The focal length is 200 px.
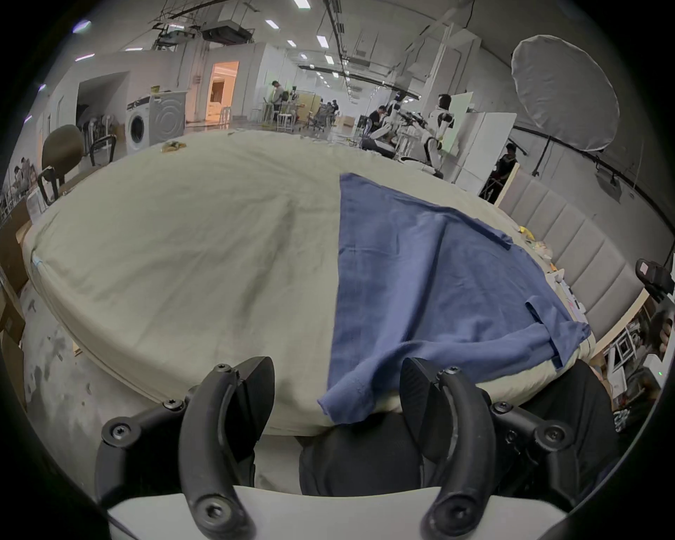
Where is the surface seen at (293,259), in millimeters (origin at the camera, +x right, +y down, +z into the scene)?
(-44, -11, 193)

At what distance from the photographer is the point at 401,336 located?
15.1 centimetres

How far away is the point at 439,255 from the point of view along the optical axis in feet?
0.907

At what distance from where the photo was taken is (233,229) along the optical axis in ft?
0.675

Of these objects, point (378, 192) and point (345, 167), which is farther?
point (345, 167)

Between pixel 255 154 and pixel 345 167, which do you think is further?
pixel 345 167

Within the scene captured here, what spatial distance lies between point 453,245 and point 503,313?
15.4cm

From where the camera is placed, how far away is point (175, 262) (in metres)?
0.150

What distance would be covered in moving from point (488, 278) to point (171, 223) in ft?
1.576

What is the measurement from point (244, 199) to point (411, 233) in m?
0.255

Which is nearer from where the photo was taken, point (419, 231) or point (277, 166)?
point (419, 231)

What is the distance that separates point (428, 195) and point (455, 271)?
0.382m

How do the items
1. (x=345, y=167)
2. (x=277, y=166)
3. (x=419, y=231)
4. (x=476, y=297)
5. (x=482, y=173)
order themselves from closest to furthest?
(x=476, y=297) → (x=419, y=231) → (x=277, y=166) → (x=345, y=167) → (x=482, y=173)

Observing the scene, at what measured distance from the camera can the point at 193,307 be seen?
126 mm

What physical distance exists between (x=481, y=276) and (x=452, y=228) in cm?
15.8

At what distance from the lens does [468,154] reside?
265.1 cm

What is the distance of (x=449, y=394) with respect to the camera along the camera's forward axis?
63 millimetres

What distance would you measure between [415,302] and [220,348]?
0.560 ft

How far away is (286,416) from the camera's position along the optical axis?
0.100 meters

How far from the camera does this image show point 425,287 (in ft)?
0.685

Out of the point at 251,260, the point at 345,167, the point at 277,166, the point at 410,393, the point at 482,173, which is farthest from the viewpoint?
the point at 482,173

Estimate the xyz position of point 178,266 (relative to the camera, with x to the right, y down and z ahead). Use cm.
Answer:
(-14.7, -0.4, 14.7)

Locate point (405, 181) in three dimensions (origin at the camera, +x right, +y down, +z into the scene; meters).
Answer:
(0.220, -0.288, 0.585)
